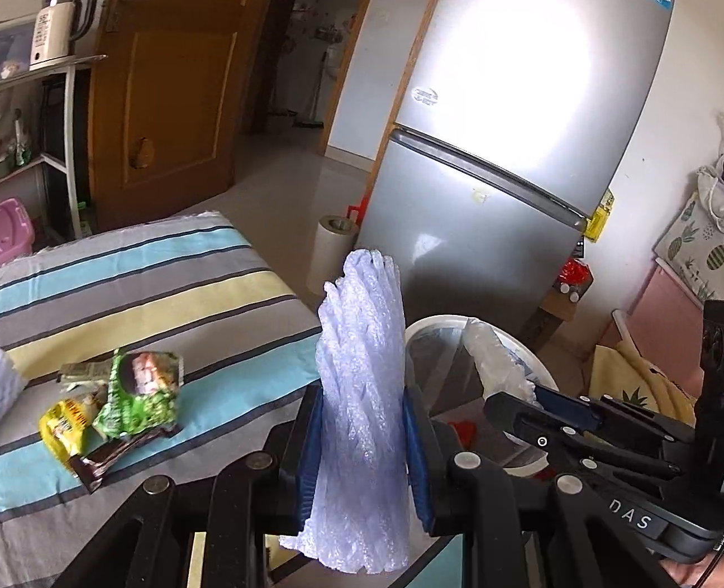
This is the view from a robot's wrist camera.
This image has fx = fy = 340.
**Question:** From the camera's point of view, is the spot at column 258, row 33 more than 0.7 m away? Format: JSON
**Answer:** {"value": true}

